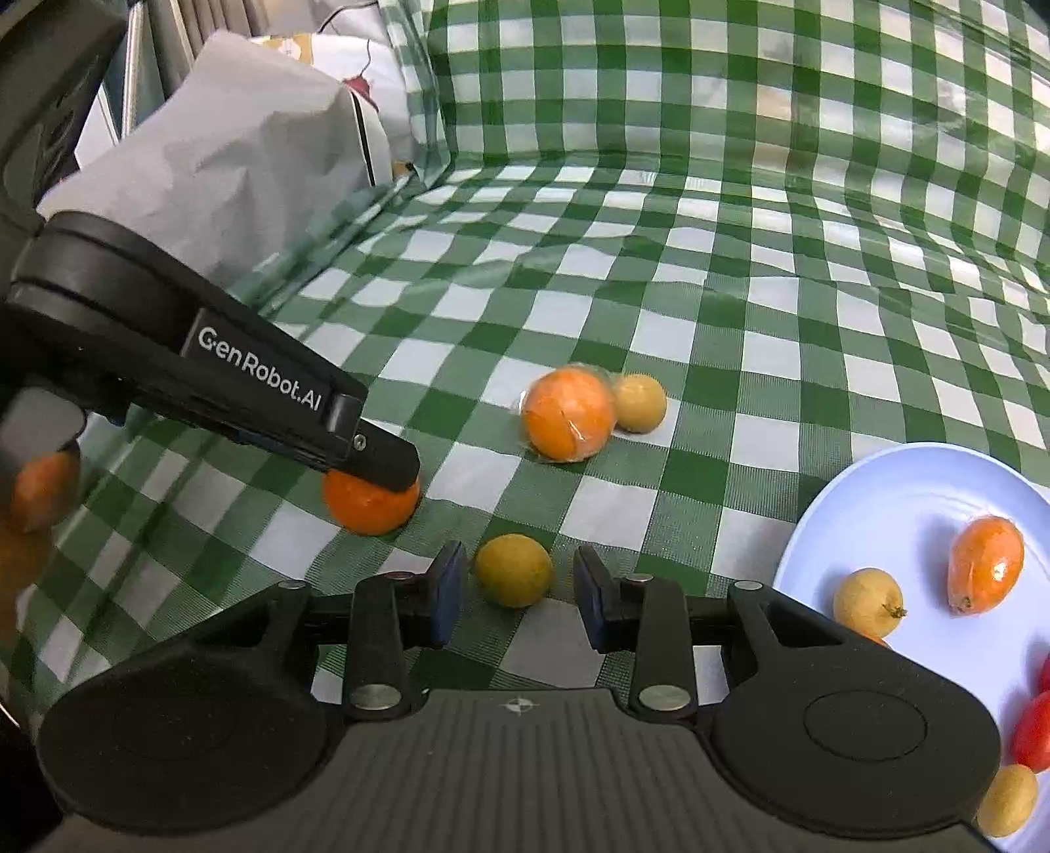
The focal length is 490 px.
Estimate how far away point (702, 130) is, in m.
0.370
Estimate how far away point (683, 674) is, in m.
0.062
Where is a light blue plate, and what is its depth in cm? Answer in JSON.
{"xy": [918, 478], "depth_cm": 16.1}
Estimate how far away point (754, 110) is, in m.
0.339
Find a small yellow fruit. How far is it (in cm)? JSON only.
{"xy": [515, 570], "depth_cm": 16.3}
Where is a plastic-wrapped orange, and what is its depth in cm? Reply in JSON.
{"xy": [567, 415], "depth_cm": 19.5}
